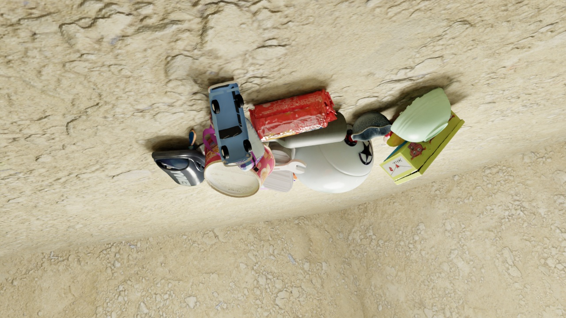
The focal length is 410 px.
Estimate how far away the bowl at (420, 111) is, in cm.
96.5
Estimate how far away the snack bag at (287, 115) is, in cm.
81.3
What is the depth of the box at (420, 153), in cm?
108.9
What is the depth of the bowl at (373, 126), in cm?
103.2
